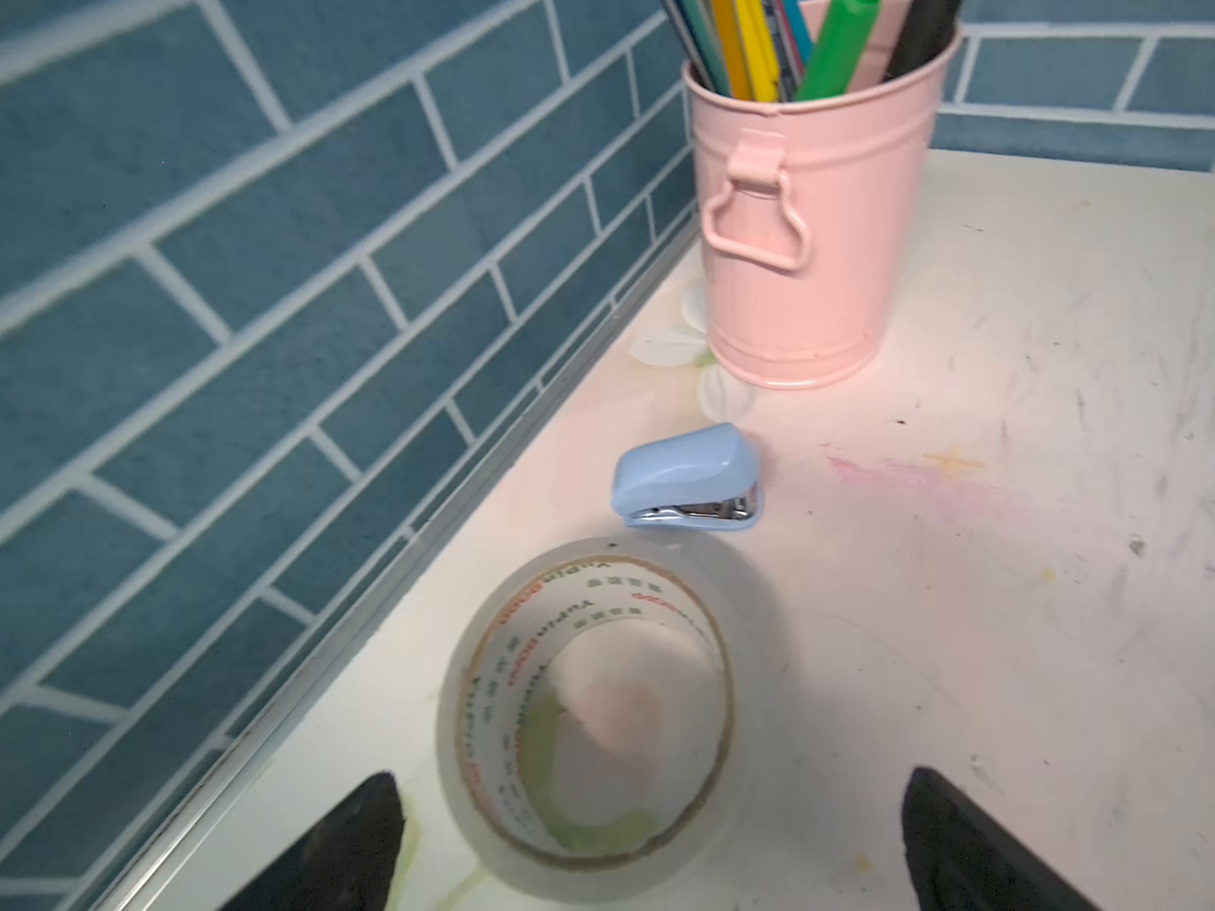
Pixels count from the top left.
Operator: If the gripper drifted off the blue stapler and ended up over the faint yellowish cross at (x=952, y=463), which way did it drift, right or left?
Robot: Right.
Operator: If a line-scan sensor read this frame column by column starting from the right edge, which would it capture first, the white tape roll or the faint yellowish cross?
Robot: The faint yellowish cross.
